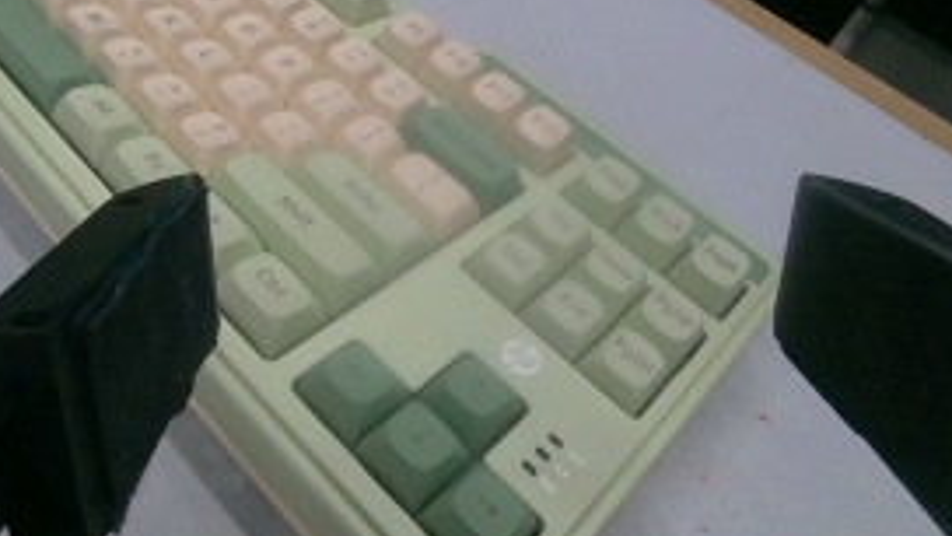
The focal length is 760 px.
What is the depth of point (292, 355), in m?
0.169
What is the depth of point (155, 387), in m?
0.080
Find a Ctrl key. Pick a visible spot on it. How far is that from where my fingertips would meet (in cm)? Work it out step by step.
Where the fingertips would meet: at (496, 240), depth ≈ 11.2 cm
Ctrl key: at (271, 306), depth ≈ 16.8 cm
Ahead = object depth - fingertip depth = 16.8 - 11.2 = 5.6 cm
Right of the fingertips ≈ -4.5 cm
Down from the fingertips ≈ 1.8 cm
Total distance = √(ahead² + right² + down²) = √(5.6² + (-4.5)² + 1.8²) = 7.4 cm
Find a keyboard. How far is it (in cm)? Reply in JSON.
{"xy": [495, 306], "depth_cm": 19.3}
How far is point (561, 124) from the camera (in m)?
0.234
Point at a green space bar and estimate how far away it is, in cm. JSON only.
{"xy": [33, 50], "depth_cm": 20.7}
